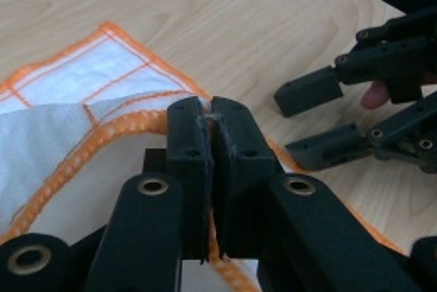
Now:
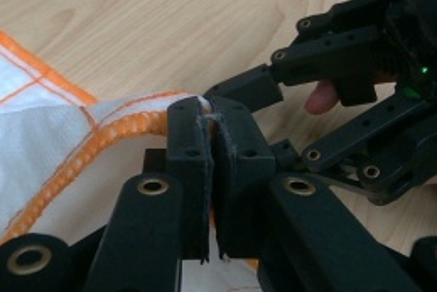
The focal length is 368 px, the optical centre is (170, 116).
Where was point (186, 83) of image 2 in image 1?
[260, 75]
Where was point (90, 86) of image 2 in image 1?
[186, 72]
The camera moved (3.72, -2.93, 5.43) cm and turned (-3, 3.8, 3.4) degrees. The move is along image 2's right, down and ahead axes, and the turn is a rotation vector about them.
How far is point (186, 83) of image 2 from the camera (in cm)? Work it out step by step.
Same point in image 1: (260, 75)
Lens distortion: small
With the camera's turn undone = (260, 75) rotated by (3, -3.8, -3.4) degrees = (232, 52)
Disparity in x = 232 − 186 = 46 px
Pixels from centre = 232 − 170 = 62 px
Depth = (focal length × move right − pixels from centre × move ahead) / disparity = (368 × 3.72 − 62 × 5.43) / 46 = (1368.96 − 336.66) / 46 = 1032.3 / 46 = 22.4 cm
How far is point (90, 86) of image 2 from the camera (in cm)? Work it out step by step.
Same point in image 1: (186, 72)
Lens distortion: small
With the camera's turn undone = (186, 72) rotated by (3, -3.8, -3.4) degrees = (158, 52)
Disparity in x = 158 − 90 = 68 px
Pixels from centre = 158 − 170 = -12 px
Depth = (focal length × move right − pixels from centre × move ahead) / disparity = (368 × 3.72 − (-12) × 5.43) / 68 = (1368.96 − (-65.16)) / 68 = 1434.12 / 68 = 21.1 cm
